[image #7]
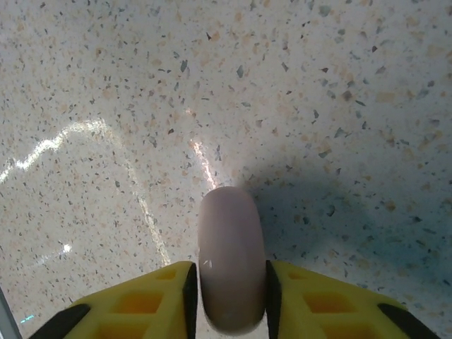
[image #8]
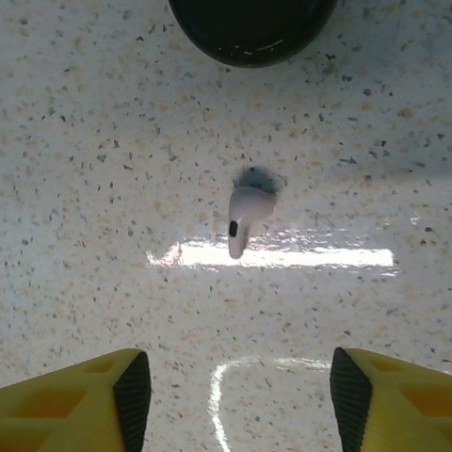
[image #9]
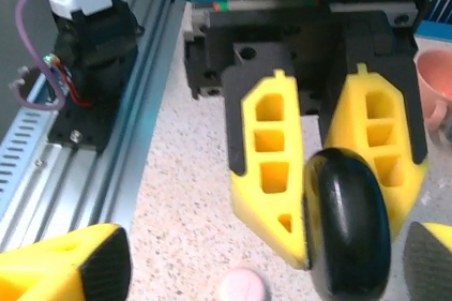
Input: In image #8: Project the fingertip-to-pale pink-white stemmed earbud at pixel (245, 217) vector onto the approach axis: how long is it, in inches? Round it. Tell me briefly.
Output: Roughly 2 inches.
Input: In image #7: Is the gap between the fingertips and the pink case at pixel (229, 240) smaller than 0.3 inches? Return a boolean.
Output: False
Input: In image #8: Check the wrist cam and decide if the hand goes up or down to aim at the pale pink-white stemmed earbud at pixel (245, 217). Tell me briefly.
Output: Nudge it up.
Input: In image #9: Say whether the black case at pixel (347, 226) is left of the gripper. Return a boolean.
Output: False
